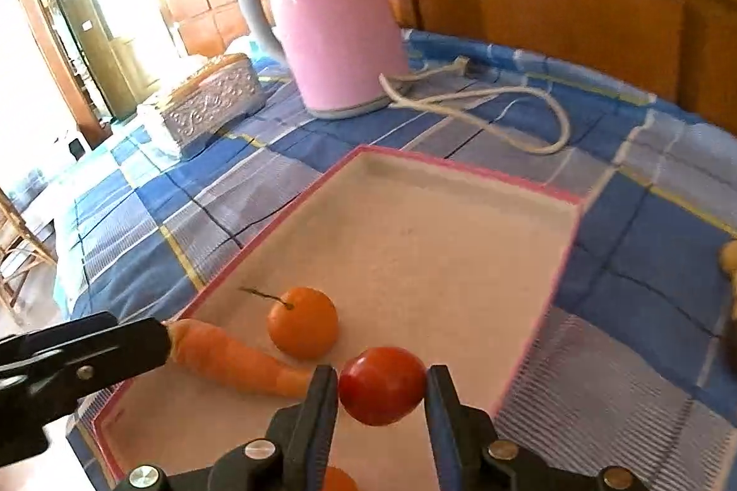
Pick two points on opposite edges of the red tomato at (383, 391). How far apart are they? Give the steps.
Real span ≈ 2.6 cm
Edges: (383, 346), (383, 426)
Span in the image = 426 − 346 = 80 px
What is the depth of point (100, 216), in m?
0.45
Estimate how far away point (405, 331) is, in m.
0.23
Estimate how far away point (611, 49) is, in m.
0.33
